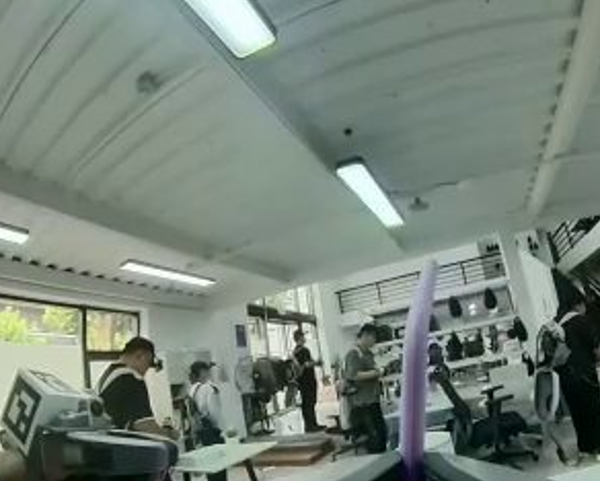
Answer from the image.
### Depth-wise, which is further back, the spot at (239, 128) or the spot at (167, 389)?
the spot at (167, 389)

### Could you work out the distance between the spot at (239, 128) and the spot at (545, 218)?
3.83 m

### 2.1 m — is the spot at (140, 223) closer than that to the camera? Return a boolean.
false

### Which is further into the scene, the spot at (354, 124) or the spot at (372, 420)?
the spot at (372, 420)

